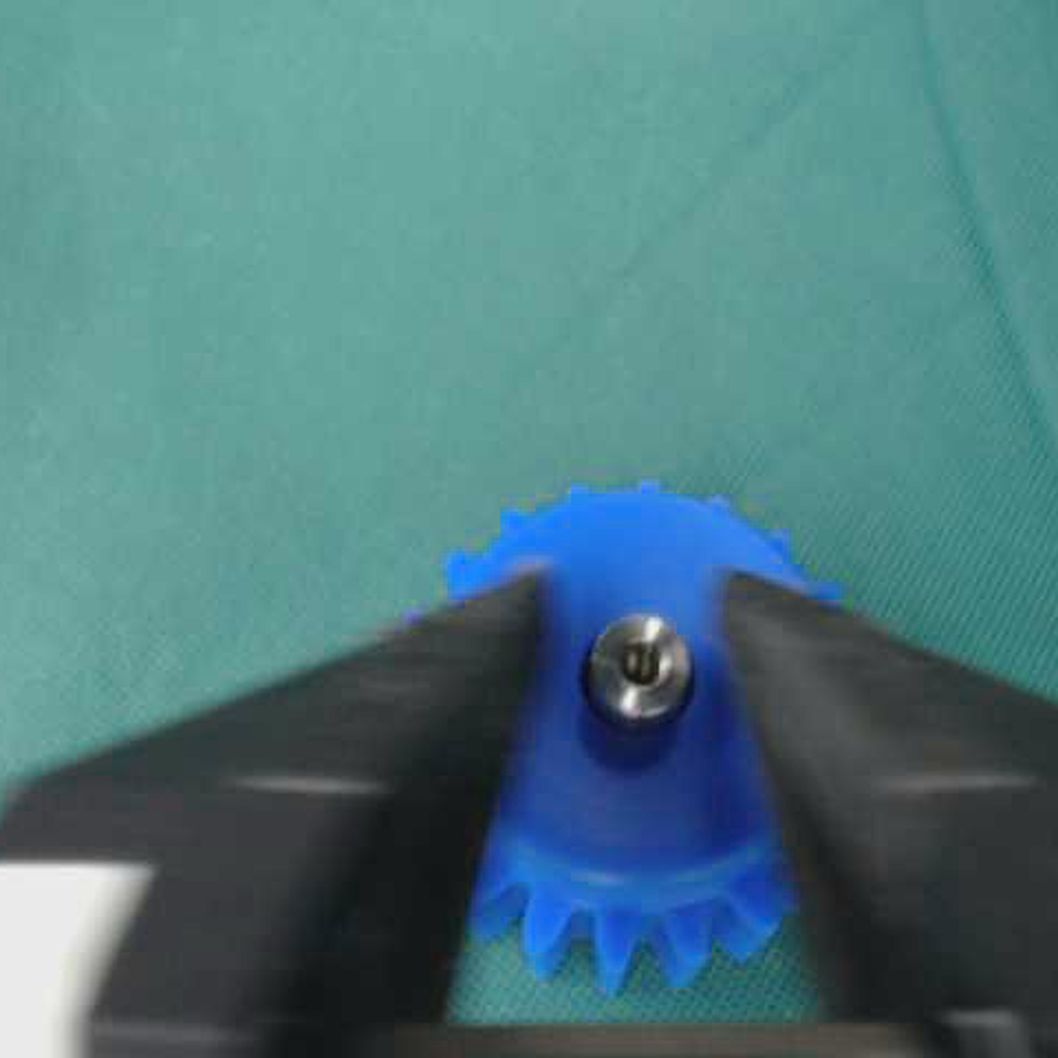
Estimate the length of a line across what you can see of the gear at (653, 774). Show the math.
Physical size: about 6.7 cm
Endpoints: (633, 491), (668, 979)
Size in pixels = sqrt((668 - 633)^2 + (979 - 491)^2) = 489 px
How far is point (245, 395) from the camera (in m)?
0.23
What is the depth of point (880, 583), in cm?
22.4
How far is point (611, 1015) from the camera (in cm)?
19.8
